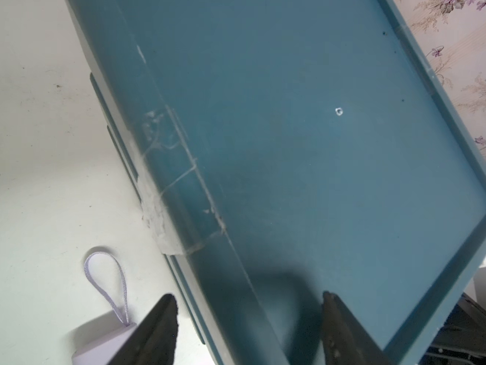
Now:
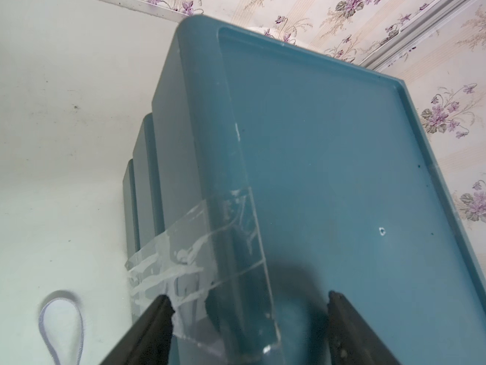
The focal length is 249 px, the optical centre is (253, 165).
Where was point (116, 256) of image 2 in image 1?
[134, 212]
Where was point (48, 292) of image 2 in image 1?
[86, 250]
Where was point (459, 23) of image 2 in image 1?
out of view
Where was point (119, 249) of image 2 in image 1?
[135, 206]
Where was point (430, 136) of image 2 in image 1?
[446, 17]
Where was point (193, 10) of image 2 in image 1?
out of view
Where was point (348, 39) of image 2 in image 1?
out of view
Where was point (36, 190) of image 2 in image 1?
[48, 170]
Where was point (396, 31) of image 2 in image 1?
out of view
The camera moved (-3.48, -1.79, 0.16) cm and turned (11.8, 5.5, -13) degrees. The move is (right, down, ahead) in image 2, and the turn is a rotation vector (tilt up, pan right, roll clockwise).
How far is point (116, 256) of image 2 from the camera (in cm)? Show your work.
Match in image 1: (134, 212)
Lens distortion: small, but non-square pixels can throw off triangulation
Depth ≈ 25.6 cm
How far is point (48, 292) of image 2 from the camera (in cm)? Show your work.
Match in image 1: (86, 250)
Lens distortion: small, but non-square pixels can throw off triangulation
Depth ≈ 22.1 cm
